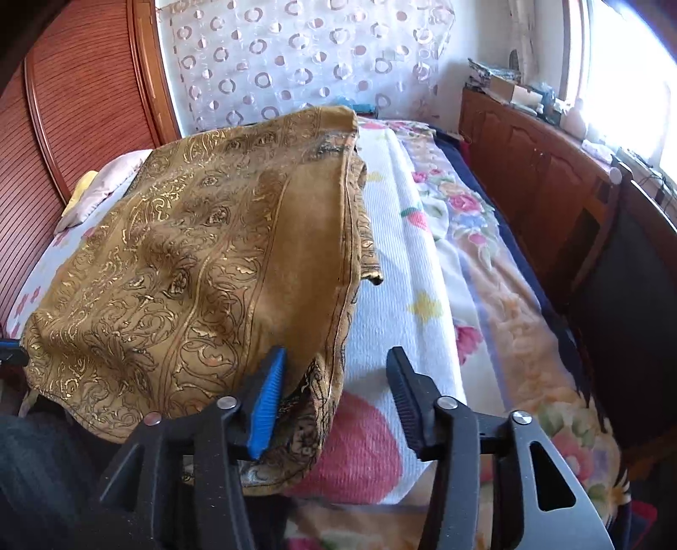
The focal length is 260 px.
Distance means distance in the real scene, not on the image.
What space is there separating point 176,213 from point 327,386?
8.26 inches

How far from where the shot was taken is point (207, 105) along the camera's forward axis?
1614 mm

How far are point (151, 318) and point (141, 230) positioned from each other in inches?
4.75

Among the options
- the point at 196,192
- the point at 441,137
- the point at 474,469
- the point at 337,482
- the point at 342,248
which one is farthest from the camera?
the point at 441,137

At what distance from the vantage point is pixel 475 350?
36.8 cm

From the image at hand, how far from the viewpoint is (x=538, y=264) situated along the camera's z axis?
921 mm

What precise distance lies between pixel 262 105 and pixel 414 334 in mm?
2240

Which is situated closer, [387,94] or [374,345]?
[374,345]

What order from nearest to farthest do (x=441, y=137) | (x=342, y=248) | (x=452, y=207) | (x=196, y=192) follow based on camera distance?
(x=342, y=248), (x=196, y=192), (x=452, y=207), (x=441, y=137)

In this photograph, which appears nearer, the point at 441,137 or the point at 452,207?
the point at 452,207

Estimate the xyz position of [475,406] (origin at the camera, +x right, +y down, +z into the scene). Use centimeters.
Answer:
(20.0, 17.1, 31.2)

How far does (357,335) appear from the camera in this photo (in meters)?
0.14

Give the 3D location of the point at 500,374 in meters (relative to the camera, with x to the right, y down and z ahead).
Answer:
(0.256, 0.135, 0.337)

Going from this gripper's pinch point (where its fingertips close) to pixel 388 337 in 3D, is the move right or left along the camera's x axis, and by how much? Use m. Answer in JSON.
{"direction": "right", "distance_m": 0.025}

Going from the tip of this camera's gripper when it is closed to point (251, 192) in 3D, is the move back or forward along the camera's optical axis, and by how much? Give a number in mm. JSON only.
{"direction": "forward", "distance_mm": 65}

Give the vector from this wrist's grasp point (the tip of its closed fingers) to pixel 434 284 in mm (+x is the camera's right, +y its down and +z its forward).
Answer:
(58, -39, 23)

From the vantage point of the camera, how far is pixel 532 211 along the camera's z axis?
3.055 ft

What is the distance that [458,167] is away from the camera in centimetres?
84.3

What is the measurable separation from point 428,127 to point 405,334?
140.7 centimetres

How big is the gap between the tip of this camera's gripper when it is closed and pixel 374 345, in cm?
1.9

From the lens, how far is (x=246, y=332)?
0.12 meters

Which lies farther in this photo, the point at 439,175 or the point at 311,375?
the point at 439,175

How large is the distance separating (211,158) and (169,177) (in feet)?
0.19

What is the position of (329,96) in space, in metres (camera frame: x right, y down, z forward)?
(-0.061, -1.475, 1.614)

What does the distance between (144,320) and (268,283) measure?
0.272 feet

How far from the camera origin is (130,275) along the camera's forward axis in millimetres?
155

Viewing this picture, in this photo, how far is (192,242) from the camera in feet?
0.54
